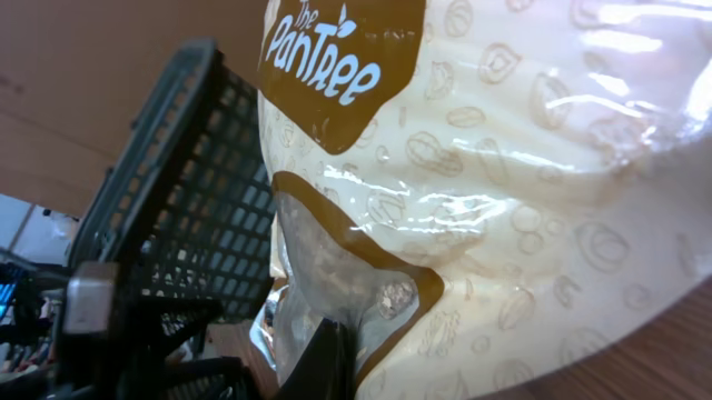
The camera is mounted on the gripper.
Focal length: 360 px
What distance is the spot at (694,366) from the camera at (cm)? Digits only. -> 25.9
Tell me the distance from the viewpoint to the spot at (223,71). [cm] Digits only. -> 45.8
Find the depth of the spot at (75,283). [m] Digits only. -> 0.246
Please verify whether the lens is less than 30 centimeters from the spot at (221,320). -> No.
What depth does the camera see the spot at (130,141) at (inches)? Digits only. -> 24.8
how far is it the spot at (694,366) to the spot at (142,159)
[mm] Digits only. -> 744
